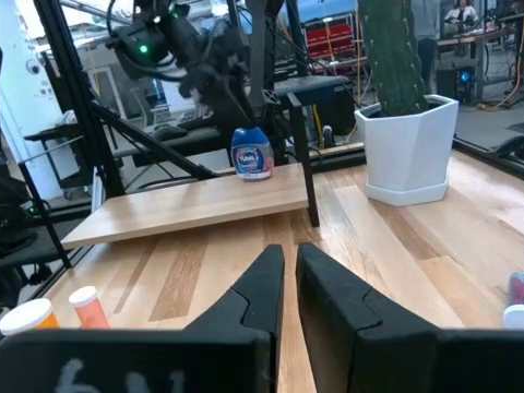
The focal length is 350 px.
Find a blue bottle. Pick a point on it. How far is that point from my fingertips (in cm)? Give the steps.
Where the fingertips would meet: pixel (288, 259), depth ≈ 10.9 cm
Blue bottle: pixel (252, 154), depth ≈ 66.3 cm
Forward = object depth - fingertip depth = 66.3 - 10.9 = 55.4 cm
Right of the fingertips ≈ -1.4 cm
Down from the fingertips ≈ -10.2 cm
Total distance = sqrt(forward^2 + right^2 + down^2) = sqrt(55.4^2 + (-1.4)^2 + (-10.2)^2) = 56.3 cm
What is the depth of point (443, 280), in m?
0.37
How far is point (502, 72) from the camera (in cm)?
403.2
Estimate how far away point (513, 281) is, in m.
0.32
